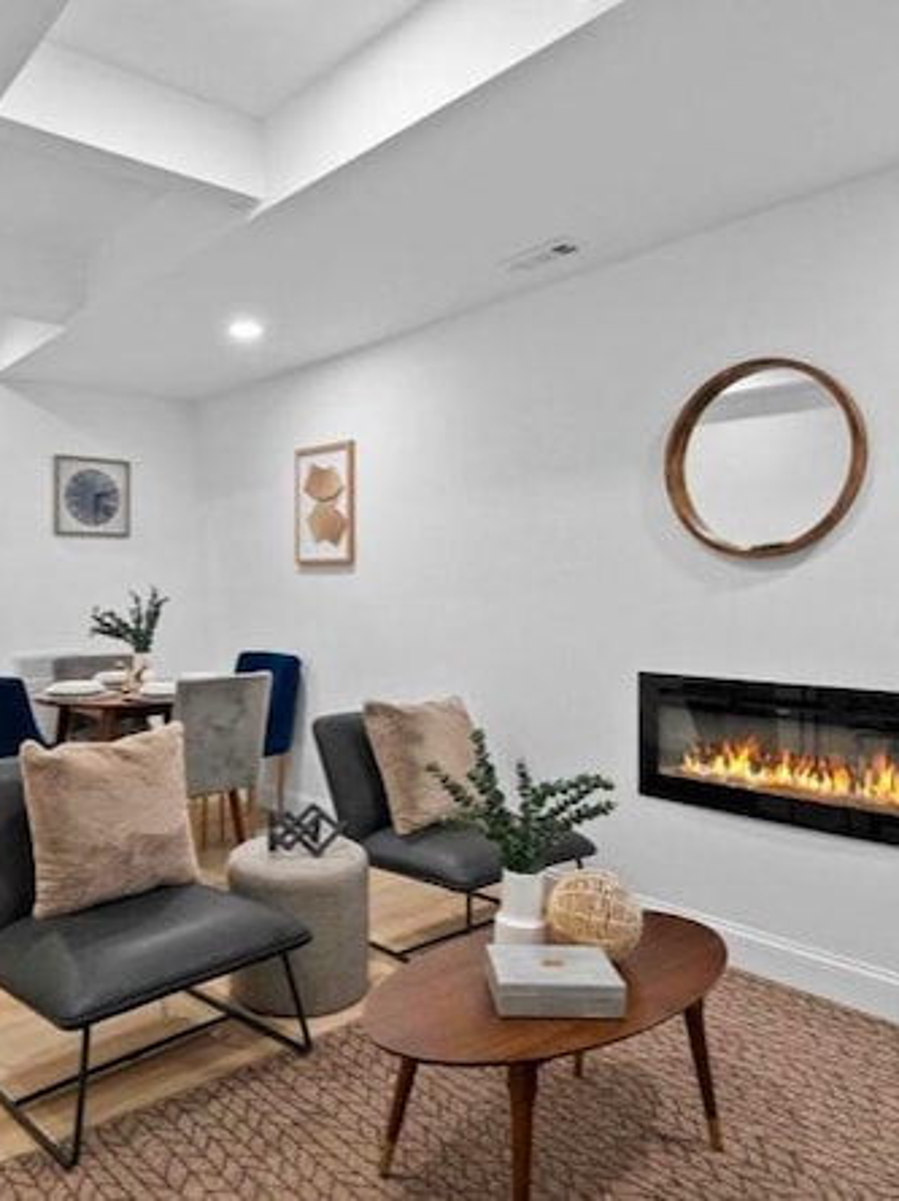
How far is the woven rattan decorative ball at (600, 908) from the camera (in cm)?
204.7
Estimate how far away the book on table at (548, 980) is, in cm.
181.4
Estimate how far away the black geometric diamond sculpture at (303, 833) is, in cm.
283.0
